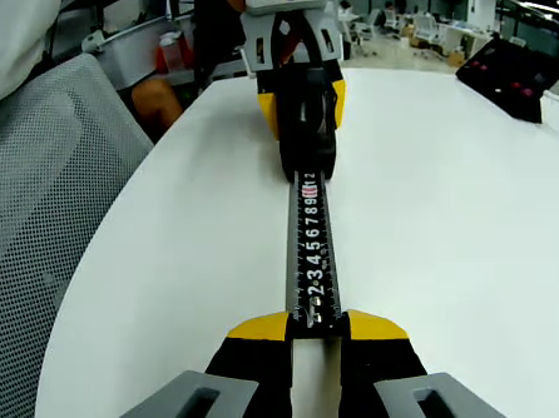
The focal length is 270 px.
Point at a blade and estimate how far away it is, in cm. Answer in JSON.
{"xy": [312, 297], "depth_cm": 12.3}
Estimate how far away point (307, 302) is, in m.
0.121
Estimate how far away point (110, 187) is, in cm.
23.7
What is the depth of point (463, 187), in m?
0.212
